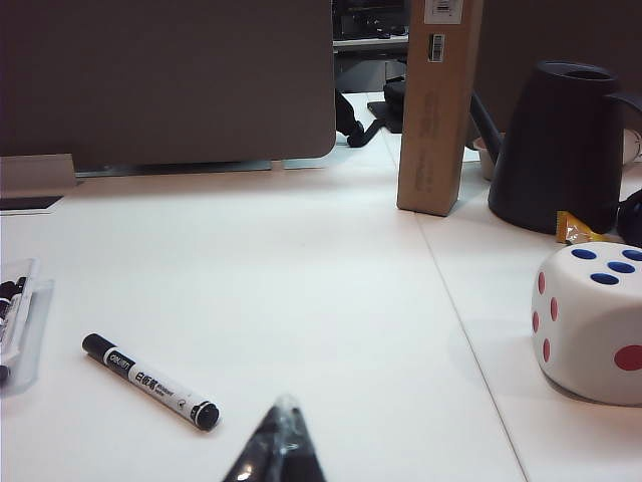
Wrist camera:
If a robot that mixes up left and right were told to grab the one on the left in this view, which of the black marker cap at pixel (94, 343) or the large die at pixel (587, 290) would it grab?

the large die

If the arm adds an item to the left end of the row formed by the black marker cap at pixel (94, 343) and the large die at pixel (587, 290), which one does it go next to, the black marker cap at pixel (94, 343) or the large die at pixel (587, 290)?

the black marker cap

